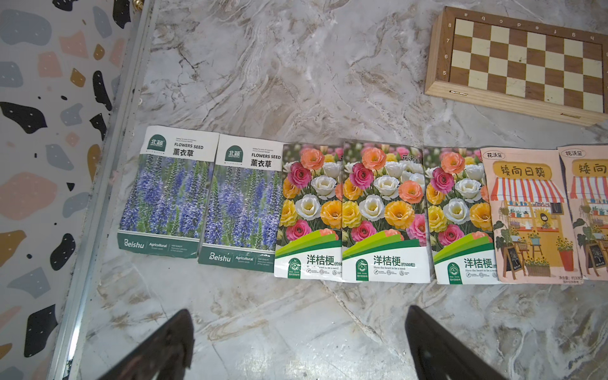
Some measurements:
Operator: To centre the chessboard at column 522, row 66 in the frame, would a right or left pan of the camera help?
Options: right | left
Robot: right
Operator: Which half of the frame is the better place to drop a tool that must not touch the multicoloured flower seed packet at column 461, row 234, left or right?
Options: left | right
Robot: left
